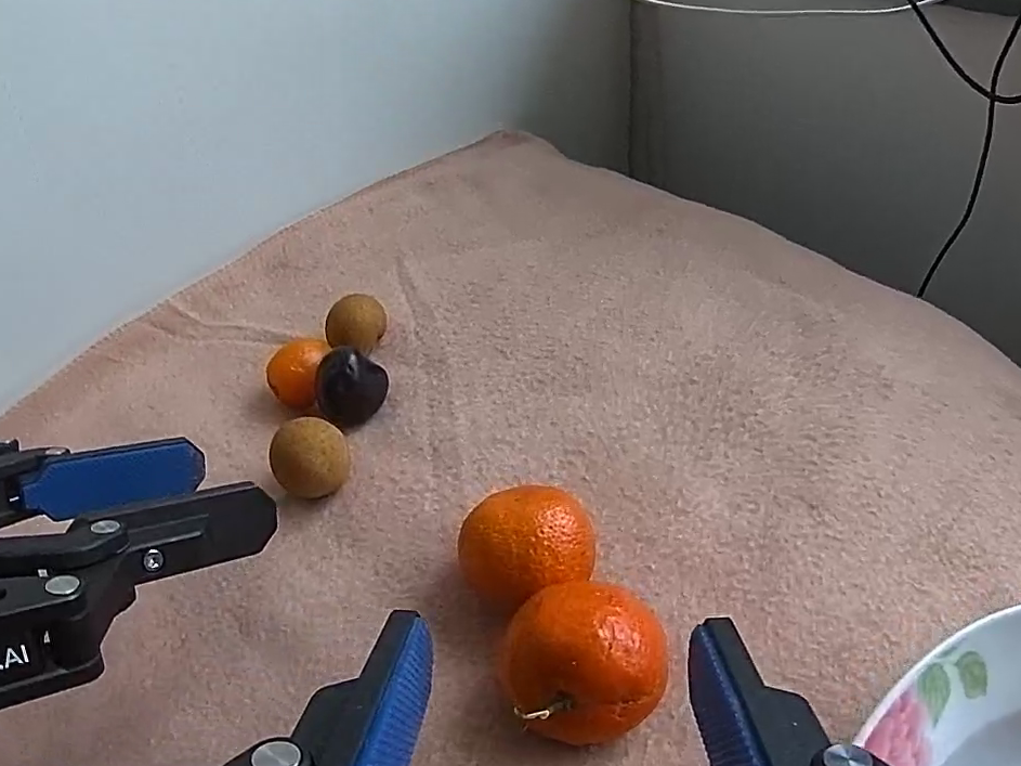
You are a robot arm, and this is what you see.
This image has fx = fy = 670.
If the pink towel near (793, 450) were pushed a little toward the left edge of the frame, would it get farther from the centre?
No

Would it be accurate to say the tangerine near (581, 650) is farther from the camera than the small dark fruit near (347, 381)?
No

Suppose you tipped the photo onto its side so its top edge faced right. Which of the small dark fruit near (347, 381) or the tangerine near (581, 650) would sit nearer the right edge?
The small dark fruit

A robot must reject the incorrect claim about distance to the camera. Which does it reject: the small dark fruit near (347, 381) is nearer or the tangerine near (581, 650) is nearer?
The small dark fruit is nearer

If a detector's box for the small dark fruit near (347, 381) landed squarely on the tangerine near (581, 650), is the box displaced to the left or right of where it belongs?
Right

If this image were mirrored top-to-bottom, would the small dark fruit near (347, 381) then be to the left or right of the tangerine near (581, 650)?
Left

